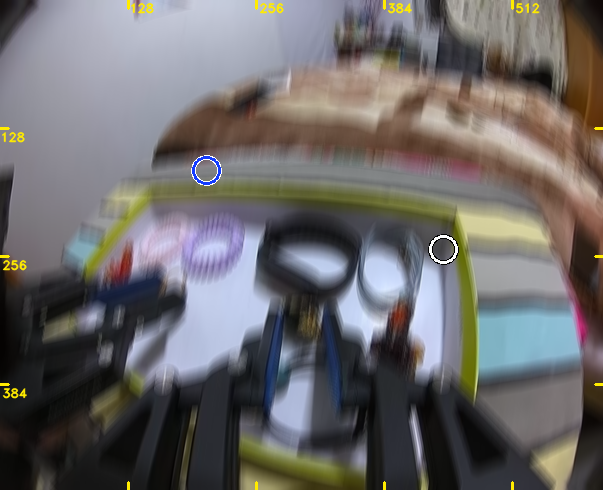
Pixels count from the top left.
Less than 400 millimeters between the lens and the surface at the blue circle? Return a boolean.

true

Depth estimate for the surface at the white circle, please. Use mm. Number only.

144

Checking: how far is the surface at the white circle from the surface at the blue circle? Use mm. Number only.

274

